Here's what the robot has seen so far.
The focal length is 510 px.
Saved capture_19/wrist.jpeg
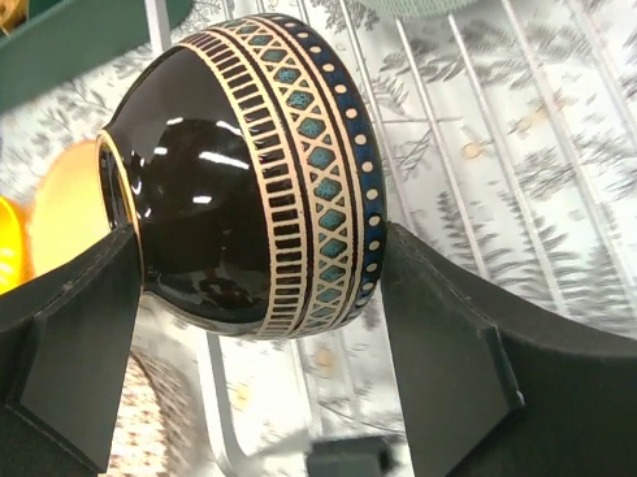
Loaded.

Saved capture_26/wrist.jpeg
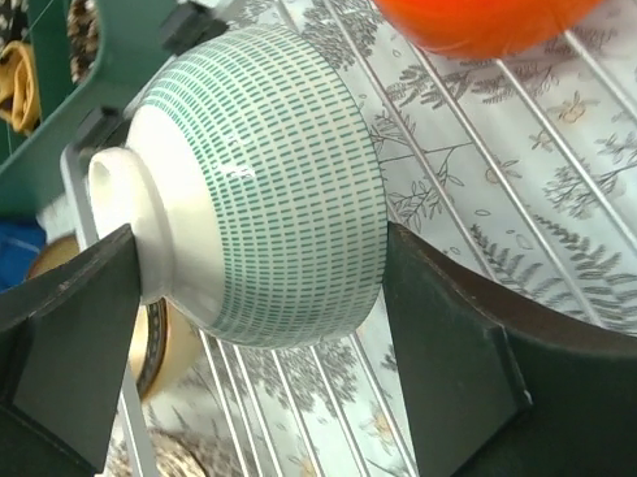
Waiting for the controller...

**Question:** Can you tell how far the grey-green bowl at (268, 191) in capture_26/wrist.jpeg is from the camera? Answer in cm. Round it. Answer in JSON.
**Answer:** {"estimate_cm": 13}

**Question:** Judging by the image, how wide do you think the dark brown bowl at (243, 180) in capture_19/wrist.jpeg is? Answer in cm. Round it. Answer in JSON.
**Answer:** {"estimate_cm": 8}

